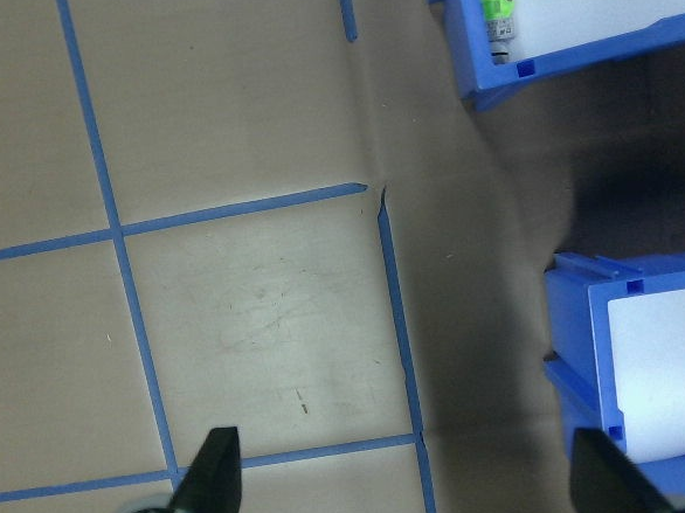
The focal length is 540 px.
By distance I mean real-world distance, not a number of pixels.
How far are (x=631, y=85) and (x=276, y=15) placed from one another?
303mm

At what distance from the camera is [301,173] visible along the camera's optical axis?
0.477 m

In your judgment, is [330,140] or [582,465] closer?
[582,465]

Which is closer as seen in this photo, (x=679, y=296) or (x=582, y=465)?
(x=582, y=465)

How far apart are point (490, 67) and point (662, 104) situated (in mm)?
194

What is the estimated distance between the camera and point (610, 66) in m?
0.448

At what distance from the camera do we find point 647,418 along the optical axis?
46.2 centimetres

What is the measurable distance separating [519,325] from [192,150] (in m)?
0.330

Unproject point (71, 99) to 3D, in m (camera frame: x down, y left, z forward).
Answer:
(-0.139, 0.239, 0.484)

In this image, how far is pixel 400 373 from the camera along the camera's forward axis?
0.492m

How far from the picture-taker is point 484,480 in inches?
19.64

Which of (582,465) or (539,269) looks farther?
(539,269)

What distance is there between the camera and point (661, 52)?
44.3 centimetres

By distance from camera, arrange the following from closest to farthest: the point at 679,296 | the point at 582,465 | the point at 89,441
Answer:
the point at 582,465, the point at 679,296, the point at 89,441

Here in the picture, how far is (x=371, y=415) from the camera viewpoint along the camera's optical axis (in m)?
0.499

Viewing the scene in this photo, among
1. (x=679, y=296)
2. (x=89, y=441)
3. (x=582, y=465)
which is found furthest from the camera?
(x=89, y=441)

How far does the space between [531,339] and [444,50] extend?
262mm

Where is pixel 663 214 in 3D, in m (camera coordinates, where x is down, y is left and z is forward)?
(-0.036, -0.274, 0.459)

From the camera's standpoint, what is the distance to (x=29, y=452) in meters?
0.530

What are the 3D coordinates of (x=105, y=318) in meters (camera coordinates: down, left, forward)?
(0.058, 0.221, 0.507)

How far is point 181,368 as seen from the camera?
0.508 meters

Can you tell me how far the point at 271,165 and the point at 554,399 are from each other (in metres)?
0.329

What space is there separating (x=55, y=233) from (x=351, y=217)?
0.272m
